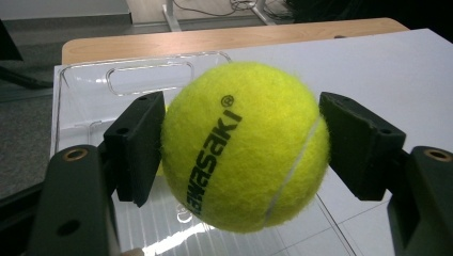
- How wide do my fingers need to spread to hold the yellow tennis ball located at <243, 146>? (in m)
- approximately 0.054 m
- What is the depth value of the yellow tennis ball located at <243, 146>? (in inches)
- approximately 2.4 in
